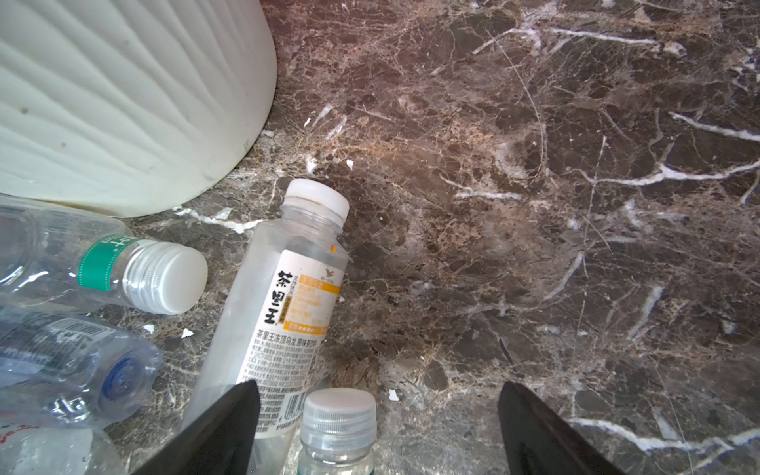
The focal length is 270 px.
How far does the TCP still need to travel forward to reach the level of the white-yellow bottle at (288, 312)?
~0.044m.
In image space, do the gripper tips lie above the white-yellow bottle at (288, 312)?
No.
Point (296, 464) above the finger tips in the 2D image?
No.
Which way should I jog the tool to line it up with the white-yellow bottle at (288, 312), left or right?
Left.
